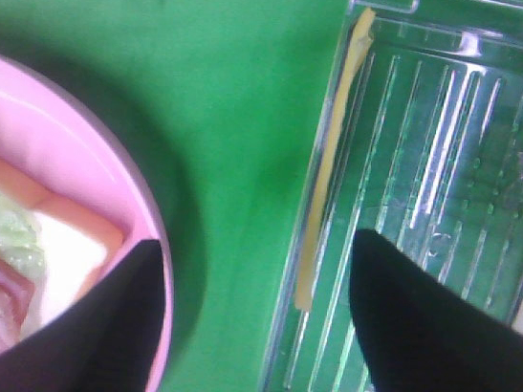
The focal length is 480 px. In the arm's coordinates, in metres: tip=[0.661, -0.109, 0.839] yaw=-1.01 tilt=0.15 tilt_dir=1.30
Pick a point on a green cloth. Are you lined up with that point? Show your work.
Green cloth: pixel (195, 40)
Where the gripper would land: (267, 159)
Gap right in the picture ≈ -0.033 m
Gap up in the picture ≈ 0.053 m
Picture right, in the arm's axes = (cos(yaw), sin(yaw)) = (cos(-1.01), sin(-1.01)) = (0.532, -0.847)
Picture up, in the arm's axes = (-sin(yaw), cos(yaw)) = (0.847, 0.532)
Move = gap right × picture right + gap up × picture up = -0.033 × (0.532, -0.847) + 0.053 × (0.847, 0.532) = (0.027, 0.056) m
Goal = tip + move = (0.661, -0.109) + (0.027, 0.056) = (0.688, -0.053) m
Length of the move = √(0.027² + 0.056²) = 0.062 m
Lined up (within 0.02 m)? 0.062 ≥ 0.02, so no
